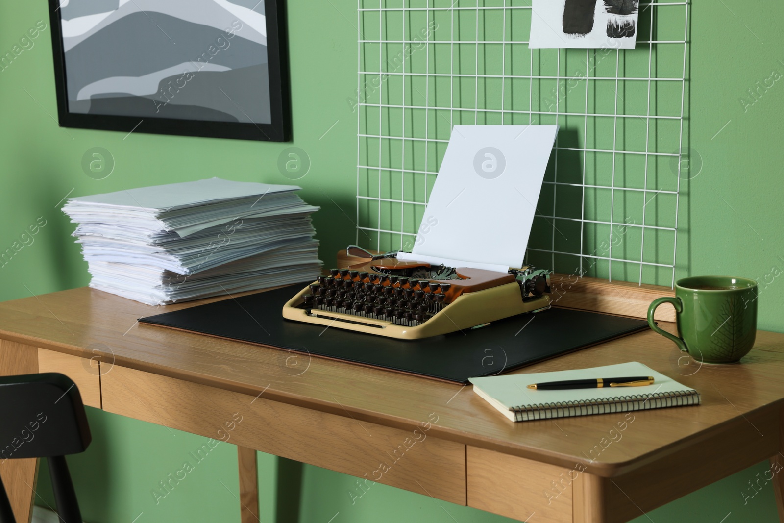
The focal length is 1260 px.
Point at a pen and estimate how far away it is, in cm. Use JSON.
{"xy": [594, 384], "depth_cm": 139.7}
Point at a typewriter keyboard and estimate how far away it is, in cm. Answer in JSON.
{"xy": [377, 295], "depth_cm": 171.2}
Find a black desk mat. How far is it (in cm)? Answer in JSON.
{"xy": [405, 354], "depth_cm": 157.2}
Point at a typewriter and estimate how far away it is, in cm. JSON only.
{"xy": [417, 297], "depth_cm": 167.8}
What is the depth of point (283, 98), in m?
2.18
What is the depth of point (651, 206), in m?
1.77
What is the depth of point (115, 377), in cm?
169.3
